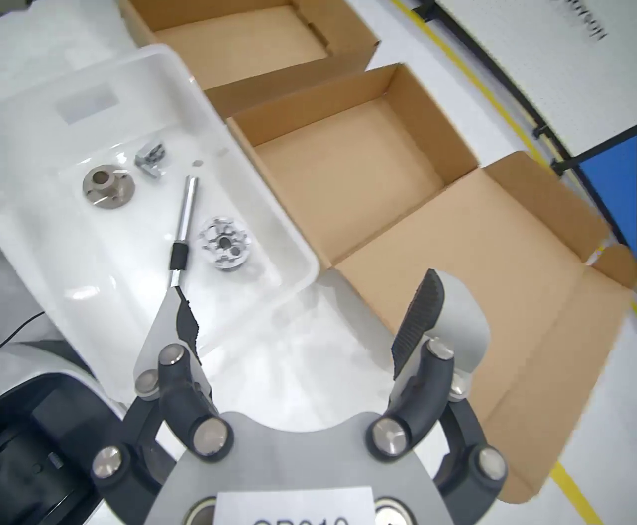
Which one's further back, pixel (208, 86) or pixel (149, 309)?
pixel (208, 86)
Given pixel (564, 121) and pixel (339, 240), return the one closer to the camera.
pixel (339, 240)
Is pixel (153, 14) or is pixel (57, 211) the farther one from the camera?
pixel (153, 14)
